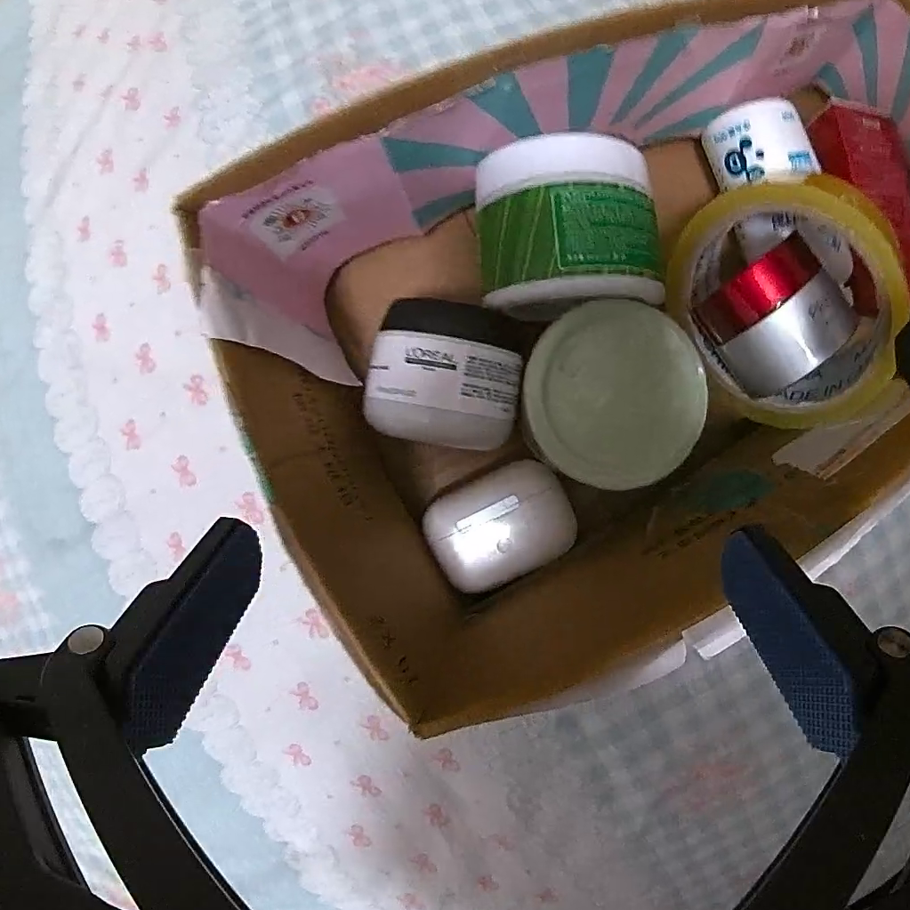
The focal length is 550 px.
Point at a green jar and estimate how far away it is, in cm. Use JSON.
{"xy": [565, 227], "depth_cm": 15.6}
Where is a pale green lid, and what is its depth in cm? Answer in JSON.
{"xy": [614, 396], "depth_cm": 14.4}
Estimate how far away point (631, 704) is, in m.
0.196
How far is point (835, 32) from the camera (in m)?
0.160
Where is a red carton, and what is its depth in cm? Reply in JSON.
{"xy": [872, 178], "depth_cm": 18.5}
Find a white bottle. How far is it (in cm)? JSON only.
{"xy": [761, 151], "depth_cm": 17.9}
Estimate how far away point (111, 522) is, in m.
0.189
